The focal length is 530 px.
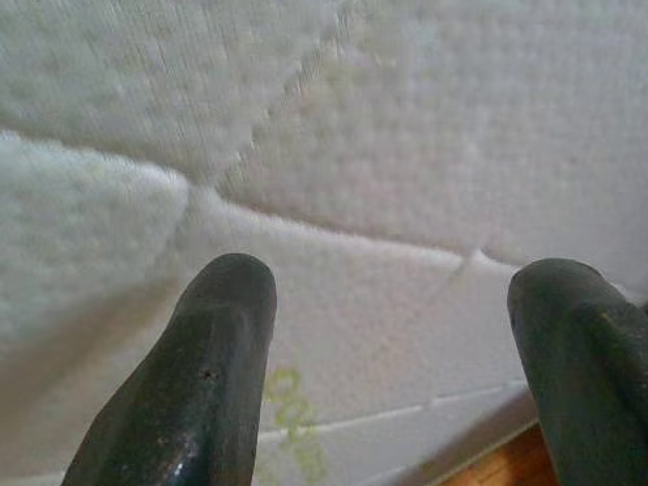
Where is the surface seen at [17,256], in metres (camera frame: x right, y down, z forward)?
(-0.055, 0.003, 0.099)

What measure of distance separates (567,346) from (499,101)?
76mm

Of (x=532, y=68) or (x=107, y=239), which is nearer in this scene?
(x=107, y=239)

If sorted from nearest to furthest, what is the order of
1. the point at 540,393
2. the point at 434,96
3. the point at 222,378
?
the point at 222,378
the point at 540,393
the point at 434,96

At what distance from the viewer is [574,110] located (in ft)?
0.49

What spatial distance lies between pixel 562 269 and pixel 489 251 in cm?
10.9

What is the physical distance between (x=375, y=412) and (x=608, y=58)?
0.680 ft

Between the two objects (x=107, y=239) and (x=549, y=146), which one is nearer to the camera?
(x=107, y=239)

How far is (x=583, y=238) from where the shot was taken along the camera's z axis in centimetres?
23.5

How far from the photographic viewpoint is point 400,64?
0.356ft

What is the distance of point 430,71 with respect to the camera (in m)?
0.11

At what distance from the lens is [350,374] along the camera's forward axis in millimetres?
221

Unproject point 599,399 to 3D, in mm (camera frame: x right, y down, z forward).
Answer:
(35, 20, 65)

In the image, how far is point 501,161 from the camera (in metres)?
0.15

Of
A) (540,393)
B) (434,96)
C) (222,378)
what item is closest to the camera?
(222,378)

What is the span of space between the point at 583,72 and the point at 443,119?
45 millimetres

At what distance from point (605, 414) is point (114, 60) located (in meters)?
0.09

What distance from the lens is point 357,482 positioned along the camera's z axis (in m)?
0.43

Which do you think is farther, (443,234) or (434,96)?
(443,234)

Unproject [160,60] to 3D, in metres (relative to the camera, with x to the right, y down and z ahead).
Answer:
(-0.026, -0.029, 0.085)

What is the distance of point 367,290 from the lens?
6.69 inches

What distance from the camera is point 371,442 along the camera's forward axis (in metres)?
0.33

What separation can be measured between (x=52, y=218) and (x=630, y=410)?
94 mm
